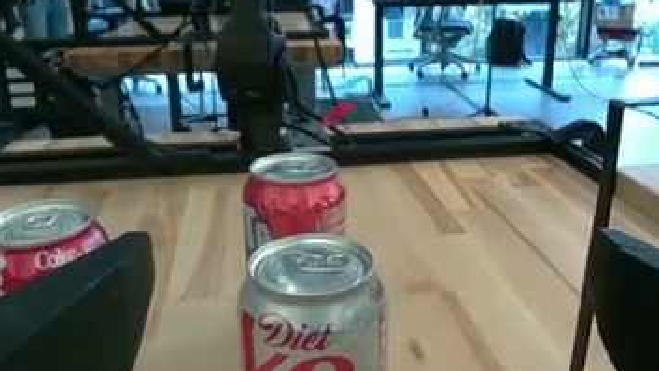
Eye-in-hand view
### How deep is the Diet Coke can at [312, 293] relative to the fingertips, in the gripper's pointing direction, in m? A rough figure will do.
0.11 metres

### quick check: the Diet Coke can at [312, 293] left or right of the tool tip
left

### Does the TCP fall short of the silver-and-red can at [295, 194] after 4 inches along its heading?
yep

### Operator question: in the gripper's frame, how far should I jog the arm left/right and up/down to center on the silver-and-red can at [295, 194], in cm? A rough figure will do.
left by 3 centimetres, down by 9 centimetres

